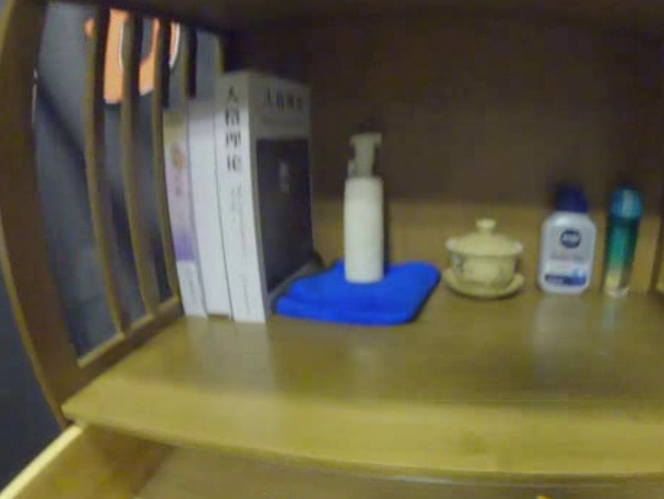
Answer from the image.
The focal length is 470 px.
I want the one farther from the camera, the surface at <409, 412> or the surface at <260, 210>. -> the surface at <260, 210>
Are the camera and the surface at <461, 224> separated by more than 30 cm? Reply YES or NO. -> YES
Give me the range from the camera to the surface at <342, 296>. -> about 46.1 cm
how far is the surface at <461, 224> from the surface at <342, 296> in real life -> about 17.3 cm
Tell me how far into the scene the surface at <295, 179> sits, measured from the camera. -> about 51.6 cm
